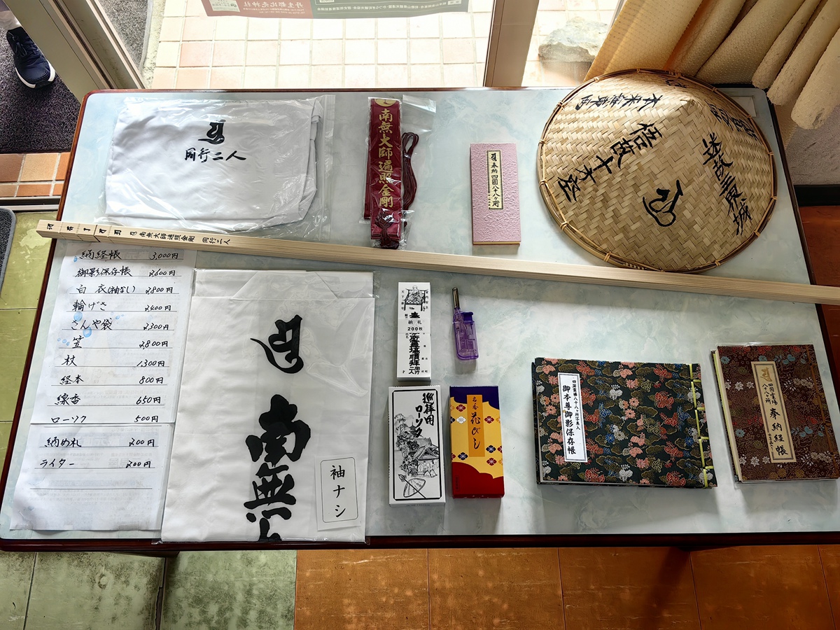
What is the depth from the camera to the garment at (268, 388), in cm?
96.2
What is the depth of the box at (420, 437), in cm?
92.2
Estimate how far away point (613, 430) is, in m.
0.928
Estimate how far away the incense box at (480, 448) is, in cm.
92.6
